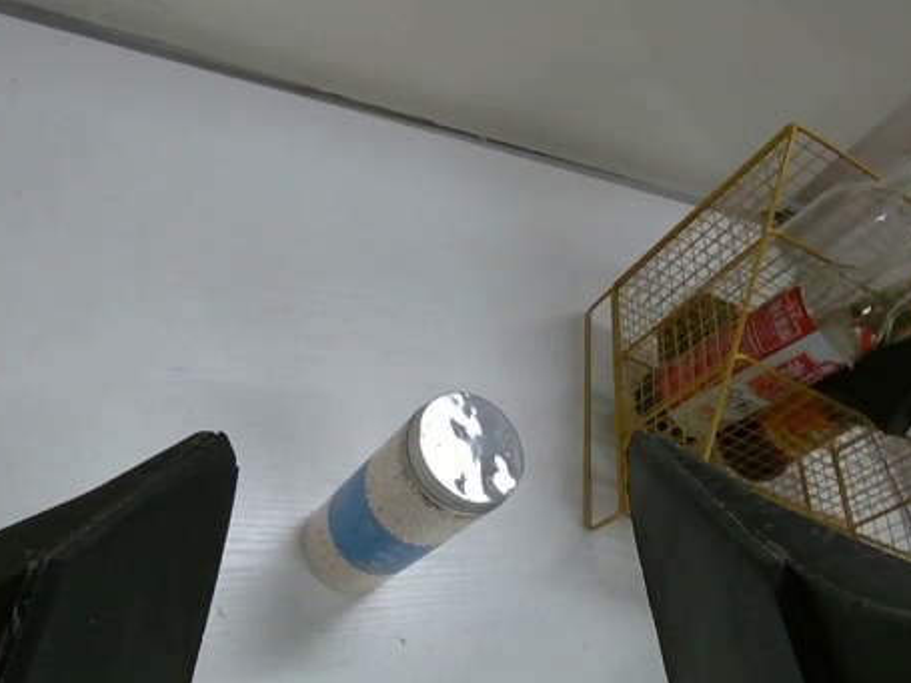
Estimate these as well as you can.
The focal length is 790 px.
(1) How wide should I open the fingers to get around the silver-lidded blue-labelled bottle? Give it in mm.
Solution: 56
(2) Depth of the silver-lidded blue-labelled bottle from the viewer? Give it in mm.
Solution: 360
